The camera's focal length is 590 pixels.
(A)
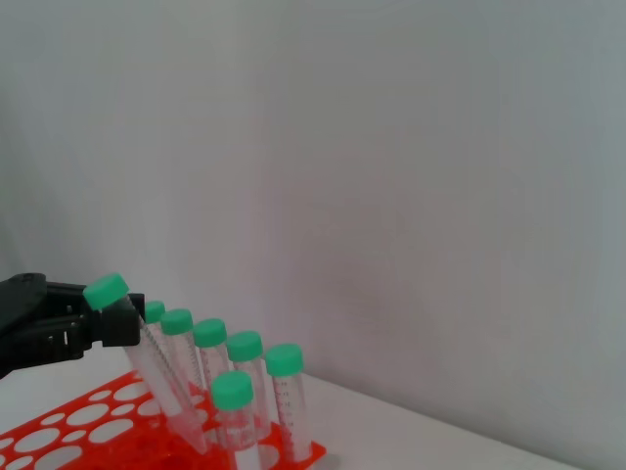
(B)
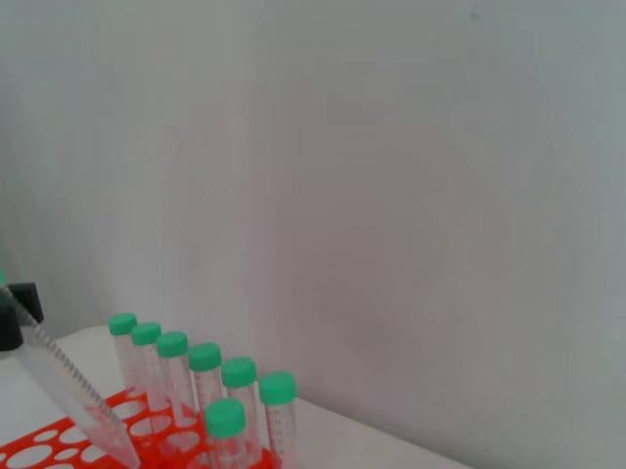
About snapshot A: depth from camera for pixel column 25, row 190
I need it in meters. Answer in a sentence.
In camera coordinates, pixel column 25, row 190 has a depth of 0.823 m.
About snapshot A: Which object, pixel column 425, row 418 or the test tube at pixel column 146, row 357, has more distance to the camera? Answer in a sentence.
Between pixel column 425, row 418 and the test tube at pixel column 146, row 357, the one lying at greater depth is pixel column 425, row 418.
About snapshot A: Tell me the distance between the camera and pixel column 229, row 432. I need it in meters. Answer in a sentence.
The camera's distance to pixel column 229, row 432 comes out to 0.339 m.
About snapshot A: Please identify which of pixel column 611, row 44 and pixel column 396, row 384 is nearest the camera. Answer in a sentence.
Looking at pixel column 611, row 44 and pixel column 396, row 384, what sits nearer the lens is pixel column 611, row 44.
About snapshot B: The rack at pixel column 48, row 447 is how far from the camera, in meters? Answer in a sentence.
The camera sees the rack at pixel column 48, row 447 at a depth of 0.450 m.
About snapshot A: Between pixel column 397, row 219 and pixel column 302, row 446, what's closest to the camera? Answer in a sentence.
Between pixel column 397, row 219 and pixel column 302, row 446, the lens is nearest to pixel column 302, row 446.
